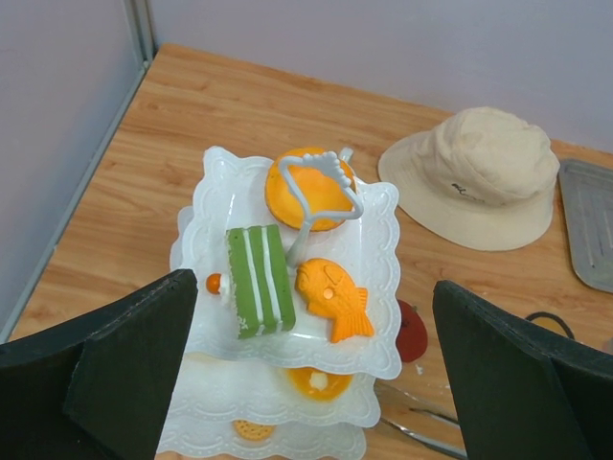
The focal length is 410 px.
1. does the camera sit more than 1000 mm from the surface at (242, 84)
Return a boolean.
false
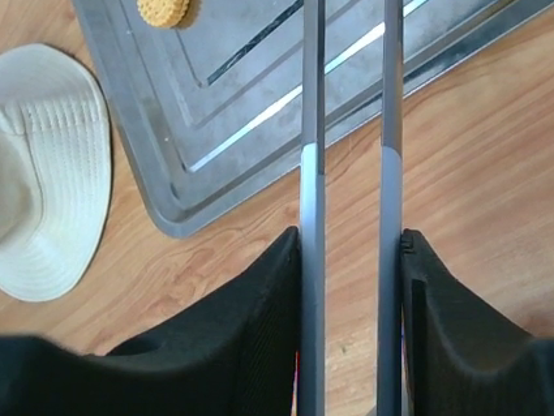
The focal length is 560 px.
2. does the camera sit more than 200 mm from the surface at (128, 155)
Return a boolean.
true
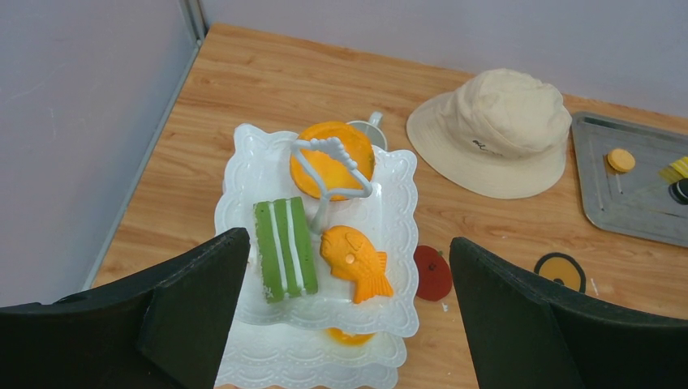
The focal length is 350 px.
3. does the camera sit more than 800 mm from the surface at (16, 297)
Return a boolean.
false
